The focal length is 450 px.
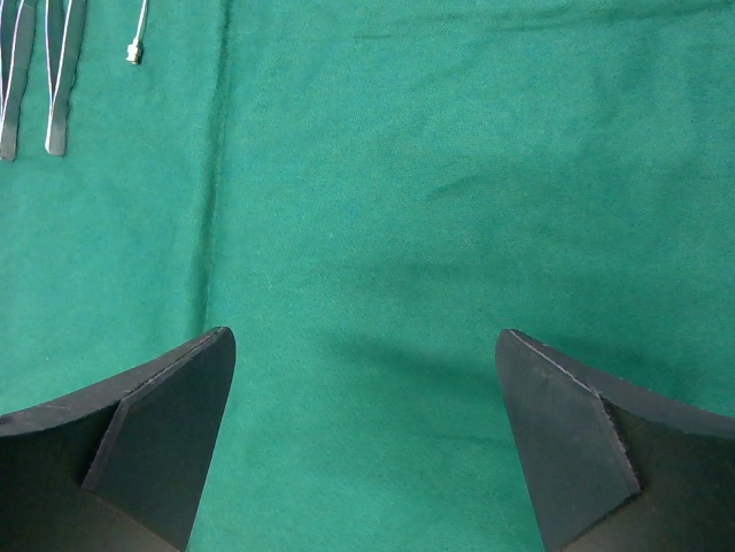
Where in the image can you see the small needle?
(137, 41)

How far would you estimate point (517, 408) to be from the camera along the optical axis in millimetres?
127

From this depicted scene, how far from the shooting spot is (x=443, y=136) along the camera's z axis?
0.203 metres

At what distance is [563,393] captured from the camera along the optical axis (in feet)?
0.314

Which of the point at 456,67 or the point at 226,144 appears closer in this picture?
the point at 456,67

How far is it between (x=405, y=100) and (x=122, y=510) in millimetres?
187

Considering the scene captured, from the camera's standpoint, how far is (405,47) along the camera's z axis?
207 mm

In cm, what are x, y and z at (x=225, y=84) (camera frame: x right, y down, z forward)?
(-7.3, -9.9, 23.4)

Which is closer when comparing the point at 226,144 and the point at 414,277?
the point at 414,277

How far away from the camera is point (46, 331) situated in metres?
0.276

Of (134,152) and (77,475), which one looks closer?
(77,475)

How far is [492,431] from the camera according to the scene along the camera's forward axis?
0.660 ft

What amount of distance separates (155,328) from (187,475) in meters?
0.159

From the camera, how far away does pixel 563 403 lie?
9.6 centimetres

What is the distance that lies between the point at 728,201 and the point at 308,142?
17.9 cm

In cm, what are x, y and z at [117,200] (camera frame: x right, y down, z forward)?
(-14.1, -4.2, 25.6)

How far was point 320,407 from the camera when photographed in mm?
225

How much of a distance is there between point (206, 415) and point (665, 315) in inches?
6.89
